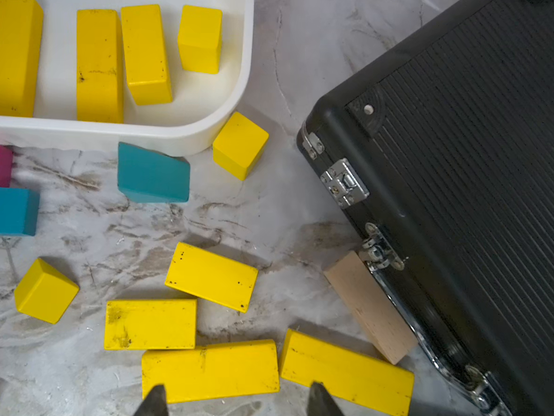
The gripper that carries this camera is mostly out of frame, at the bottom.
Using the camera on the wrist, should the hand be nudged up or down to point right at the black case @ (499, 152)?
up
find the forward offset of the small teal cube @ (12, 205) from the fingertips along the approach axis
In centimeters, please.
13.6 cm
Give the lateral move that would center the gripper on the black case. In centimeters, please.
right: 16.1 cm
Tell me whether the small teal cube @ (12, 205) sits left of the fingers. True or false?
true
